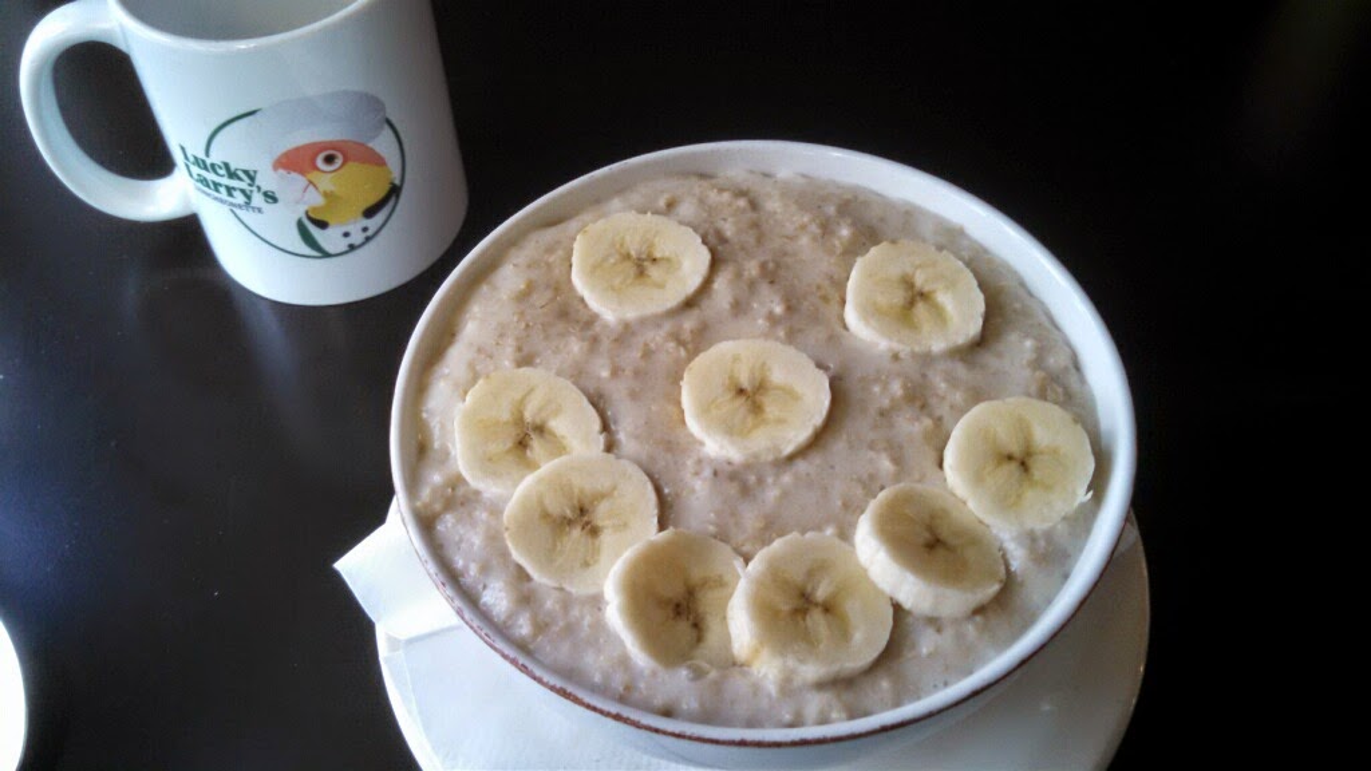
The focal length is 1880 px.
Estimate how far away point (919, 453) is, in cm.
38.1
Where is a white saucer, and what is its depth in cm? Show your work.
Location: (1018, 719)
Endpoints: (398, 714), (1138, 680)
Apparent span = √((1138 - 398)² + (714 - 680)²) = 741 px
True span ≈ 15.4 cm
Distance from the camera = focal length · true span / apparent span = 1880 · 15.4 / 741 = 39.1 cm
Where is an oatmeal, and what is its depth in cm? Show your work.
Location: (747, 498)
Endpoints: (423, 422), (1093, 433)
Apparent span = √((1093 - 423)² + (433 - 422)²) = 670 px
True span ≈ 13.9 cm
Distance from the camera = focal length · true span / apparent span = 1880 · 13.9 / 670 = 39.0 cm
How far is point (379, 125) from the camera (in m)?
0.438
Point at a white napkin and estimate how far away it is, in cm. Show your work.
Location: (470, 690)
Endpoints: (344, 557), (624, 768)
Apparent span = √((624 - 344)² + (768 - 557)²) = 351 px
True span ≈ 7.4 cm
Distance from the camera = focal length · true span / apparent span = 1880 · 7.4 / 351 = 39.6 cm
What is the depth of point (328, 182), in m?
0.440
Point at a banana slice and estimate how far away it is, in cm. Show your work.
Location: (808, 612)
Endpoints: (729, 604), (893, 620)
Apparent span = √((893 - 729)² + (620 - 604)²) = 165 px
True span ≈ 3.2 cm
Distance from the camera = focal length · true span / apparent span = 1880 · 3.2 / 165 = 36.5 cm
